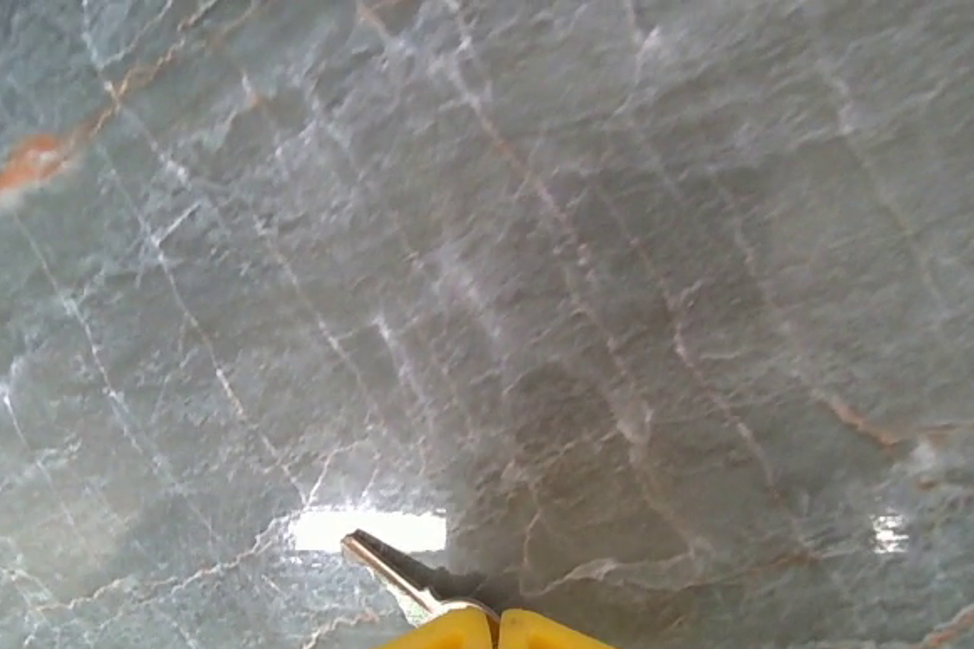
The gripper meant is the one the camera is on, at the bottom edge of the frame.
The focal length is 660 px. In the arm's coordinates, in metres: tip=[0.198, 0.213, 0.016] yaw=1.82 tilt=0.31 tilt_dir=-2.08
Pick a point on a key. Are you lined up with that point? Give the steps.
Key: pixel (403, 574)
Where the gripper would land: (508, 626)
Offset right in the picture: about -0.017 m
Offset up in the picture: about 0.007 m
Picture right, in the arm's axes = (cos(yaw), sin(yaw)) = (cos(1.82), sin(1.82)) = (-0.247, 0.969)
Picture up, in the arm's axes = (-sin(yaw), cos(yaw)) = (-0.969, -0.247)
Move = offset right * picture right + offset up * picture up = -0.017 * (-0.247, 0.969) + 0.007 * (-0.969, -0.247) = (-0.003, -0.018) m
Goal = tip + move = (0.198, 0.213) + (-0.003, -0.018) = (0.195, 0.195) m
Length of the move = sqrt((-0.003)^2 + (-0.018)^2) = 0.018 m
Lined up (within 0.02 m)? 0.018 < 0.02, so yes
